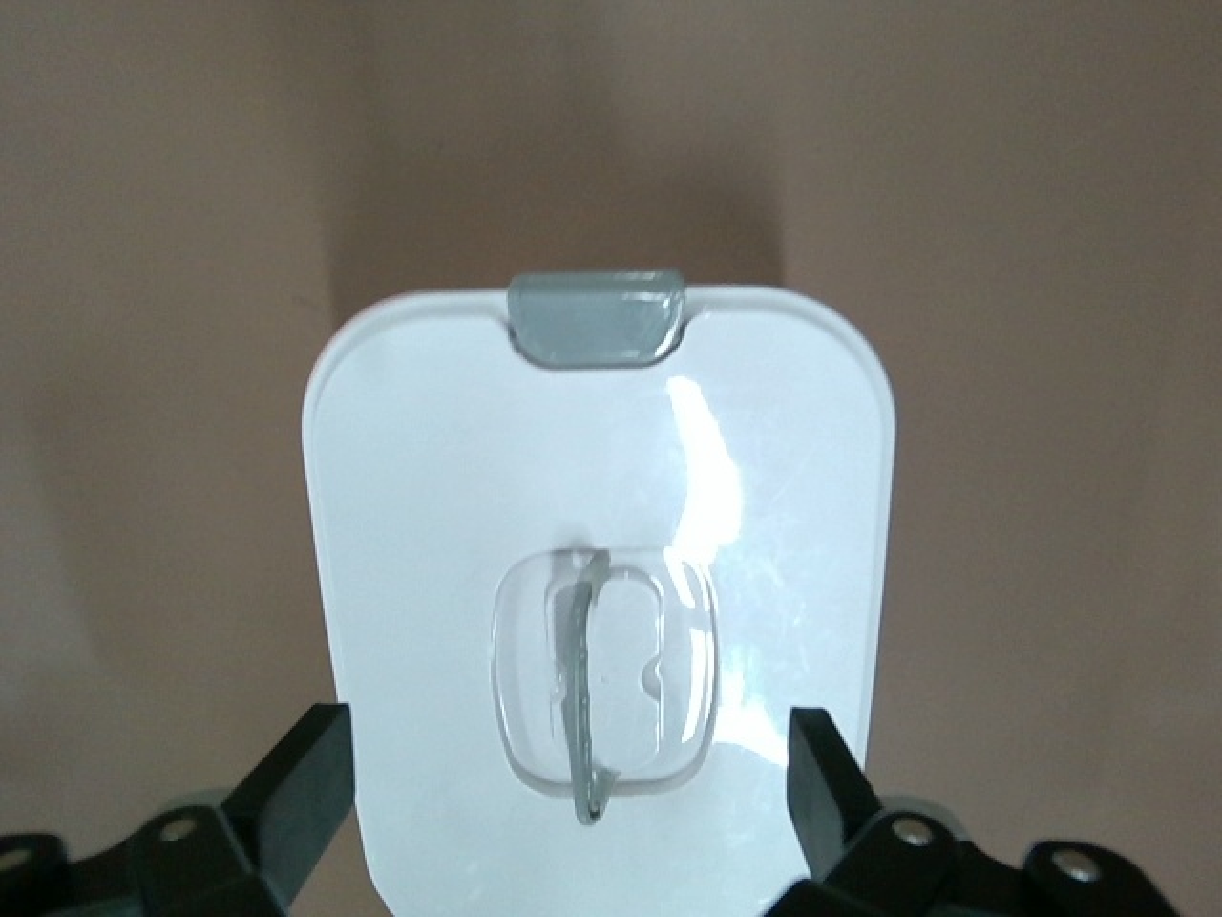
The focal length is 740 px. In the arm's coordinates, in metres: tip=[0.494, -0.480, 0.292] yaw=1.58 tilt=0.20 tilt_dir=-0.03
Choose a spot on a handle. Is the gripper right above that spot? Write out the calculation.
Handle: at (579, 679)
Going straight down, the gripper lands at: (593, 521)
Error right in the picture ~ -0.008 m
Error up in the picture ~ -0.067 m
Picture right, in the arm's axes = (cos(yaw), sin(yaw)) = (cos(1.58), sin(1.58)) = (-0.009, 1.000)
Picture up, in the arm's axes = (-sin(yaw), cos(yaw)) = (-1.000, -0.009)
Move = error right * picture right + error up * picture up = -0.008 * (-0.009, 1.000) + (-0.067) * (-1.000, -0.009) = (0.067, -0.007) m
Target = tip + move = (0.494, -0.480) + (0.067, -0.007) = (0.561, -0.487) m
Distance to move = sqrt(0.067**2 + (-0.007)**2) = 0.067 m
Lined up (within 0.02 m)? 0.067 >= 0.02, so no
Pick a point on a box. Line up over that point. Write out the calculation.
Box: at (604, 575)
Going straight down, the gripper lands at: (593, 521)
Error right in the picture ~ 0.004 m
Error up in the picture ~ -0.025 m
Picture right, in the arm's axes = (cos(yaw), sin(yaw)) = (cos(1.58), sin(1.58)) = (-0.009, 1.000)
Picture up, in the arm's axes = (-sin(yaw), cos(yaw)) = (-1.000, -0.009)
Move = error right * picture right + error up * picture up = 0.004 * (-0.009, 1.000) + (-0.025) * (-1.000, -0.009) = (0.025, 0.004) m
Target = tip + move = (0.494, -0.480) + (0.025, 0.004) = (0.519, -0.476) m
Distance to move = sqrt(0.025**2 + 0.004**2) = 0.025 m
Lined up to begin with (within 0.02 m)? 0.025 >= 0.02, so no
